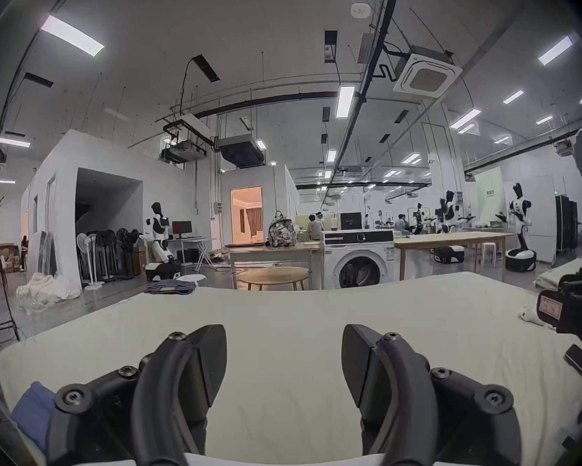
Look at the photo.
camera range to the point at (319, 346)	49.8 cm.
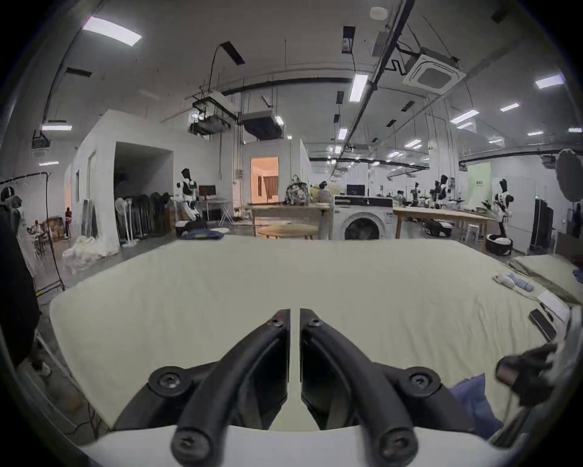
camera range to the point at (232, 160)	579.7 cm.
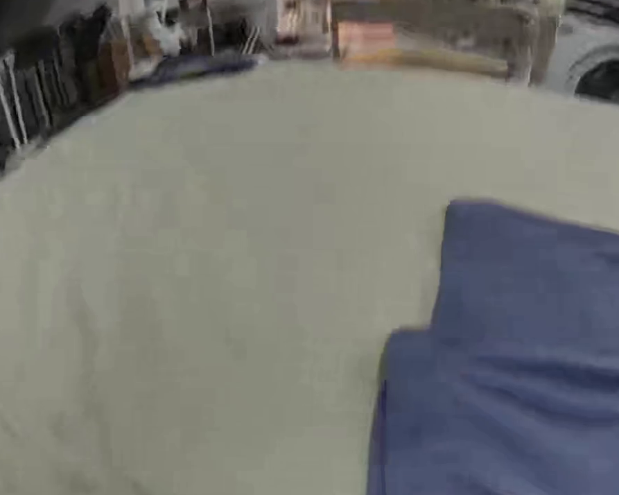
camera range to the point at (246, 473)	17.6 cm.
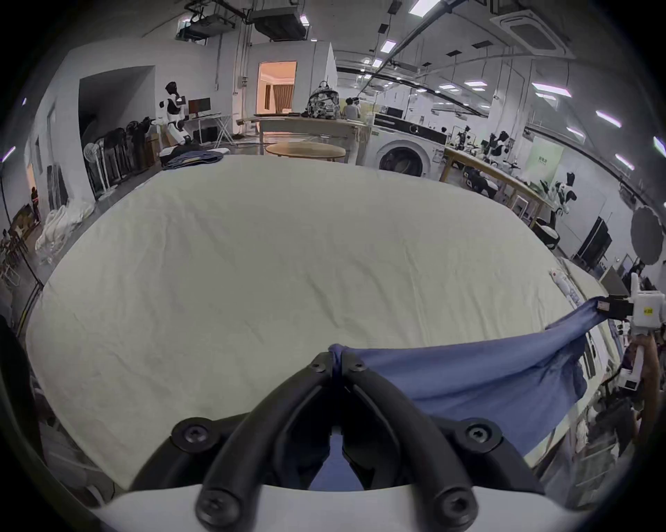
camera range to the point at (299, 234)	39.6 cm.
